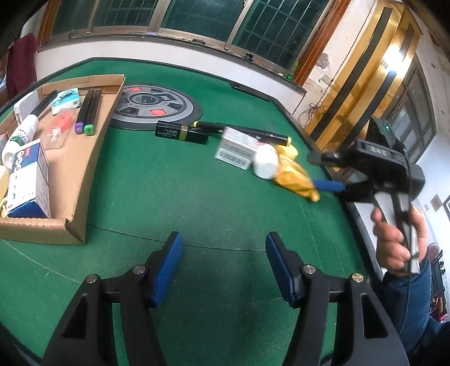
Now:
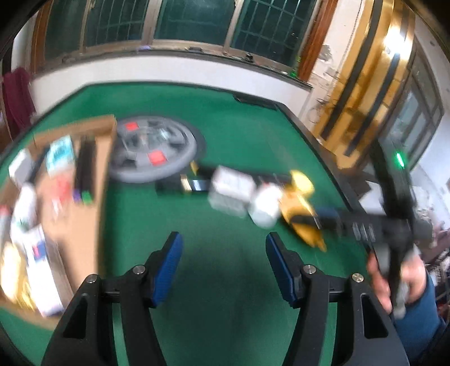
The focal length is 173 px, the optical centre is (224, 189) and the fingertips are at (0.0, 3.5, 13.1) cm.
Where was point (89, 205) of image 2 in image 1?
[88, 136]
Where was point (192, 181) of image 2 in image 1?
[191, 130]
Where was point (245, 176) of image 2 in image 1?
[242, 131]
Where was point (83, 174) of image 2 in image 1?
[88, 112]
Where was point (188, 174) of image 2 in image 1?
[188, 124]
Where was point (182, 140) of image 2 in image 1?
[181, 103]
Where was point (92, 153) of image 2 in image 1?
[98, 99]
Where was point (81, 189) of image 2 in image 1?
[84, 123]
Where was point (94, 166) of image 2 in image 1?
[98, 110]
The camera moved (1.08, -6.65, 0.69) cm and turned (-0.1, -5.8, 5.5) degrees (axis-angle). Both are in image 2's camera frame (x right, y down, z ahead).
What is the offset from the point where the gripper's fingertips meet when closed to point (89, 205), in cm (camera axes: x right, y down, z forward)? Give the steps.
Same point in image 1: (88, 136)
Lens distortion: too large to triangulate
Estimated depth ≈ 15.8 cm
Right of the camera ≈ -16.1 cm
Down from the camera ≈ 1.9 cm
Offset = (right, down, depth) - fingertips = (-16.1, 1.9, 15.8) - (0.0, 3.5, 13.1) = (-16.1, -1.6, 2.7) cm
Between the fingers? no
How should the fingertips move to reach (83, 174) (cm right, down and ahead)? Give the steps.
Same point in image 1: (88, 112)
Lens distortion: too large to triangulate
Estimated depth ≈ 17.0 cm
Right of the camera ≈ -18.4 cm
Down from the camera ≈ -2.0 cm
Offset = (right, down, depth) - fingertips = (-18.4, -2.0, 17.0) - (0.0, 3.5, 13.1) = (-18.4, -5.5, 3.9) cm
Between the fingers? no
